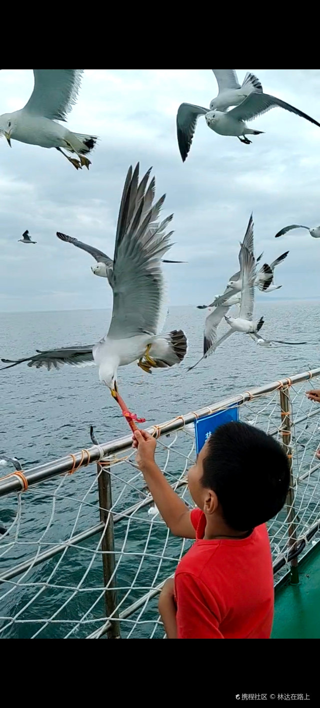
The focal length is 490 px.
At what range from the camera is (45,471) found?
0.86 metres

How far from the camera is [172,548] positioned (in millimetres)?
3275

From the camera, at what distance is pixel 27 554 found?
4391mm

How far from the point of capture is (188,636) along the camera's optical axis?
636 millimetres

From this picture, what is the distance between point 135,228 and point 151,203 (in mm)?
92

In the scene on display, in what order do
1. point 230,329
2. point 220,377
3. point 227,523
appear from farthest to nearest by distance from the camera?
1. point 220,377
2. point 230,329
3. point 227,523

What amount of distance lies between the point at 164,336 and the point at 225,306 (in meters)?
2.88

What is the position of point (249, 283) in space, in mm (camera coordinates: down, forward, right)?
(-634, 4453, 813)

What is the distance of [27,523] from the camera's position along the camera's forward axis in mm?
4988

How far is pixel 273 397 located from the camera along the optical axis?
1627mm

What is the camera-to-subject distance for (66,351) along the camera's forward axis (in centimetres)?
201

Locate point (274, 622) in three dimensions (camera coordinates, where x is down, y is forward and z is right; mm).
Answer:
(741, 1359, 316)

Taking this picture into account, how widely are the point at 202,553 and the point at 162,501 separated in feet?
0.77

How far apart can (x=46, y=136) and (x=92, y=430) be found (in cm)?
130

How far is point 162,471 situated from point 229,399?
1.09 feet

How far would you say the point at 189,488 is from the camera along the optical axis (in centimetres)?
74

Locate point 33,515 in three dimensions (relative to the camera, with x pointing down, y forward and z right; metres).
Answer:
(1.75, 5.33, -1.37)

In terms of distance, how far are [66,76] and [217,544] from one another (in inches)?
91.3

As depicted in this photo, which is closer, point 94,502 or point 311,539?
point 311,539

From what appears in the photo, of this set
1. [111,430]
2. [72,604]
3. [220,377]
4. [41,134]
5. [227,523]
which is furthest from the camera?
[220,377]

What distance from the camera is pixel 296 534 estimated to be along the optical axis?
5.38 feet

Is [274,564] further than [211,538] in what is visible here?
Yes
